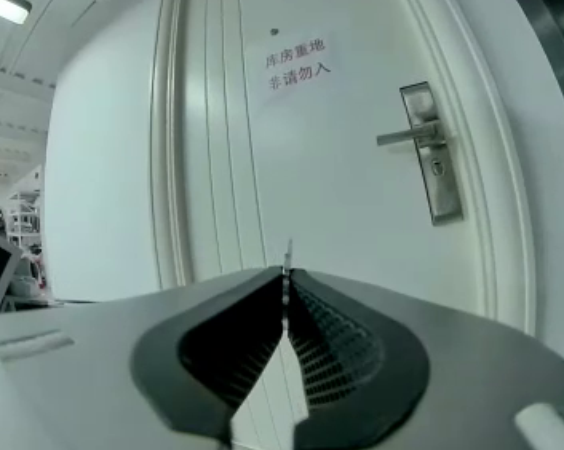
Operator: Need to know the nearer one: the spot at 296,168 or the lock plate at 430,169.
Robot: The lock plate at 430,169 is closer to the camera.
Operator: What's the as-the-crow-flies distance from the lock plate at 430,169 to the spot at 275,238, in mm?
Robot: 431mm or so.
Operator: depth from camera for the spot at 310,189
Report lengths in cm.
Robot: Roughly 61.6cm.
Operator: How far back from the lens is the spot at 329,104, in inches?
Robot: I'd estimate 22.0in.
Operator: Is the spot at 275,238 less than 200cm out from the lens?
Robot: yes
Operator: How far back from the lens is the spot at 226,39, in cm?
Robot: Roughly 66.3cm from the viewpoint.
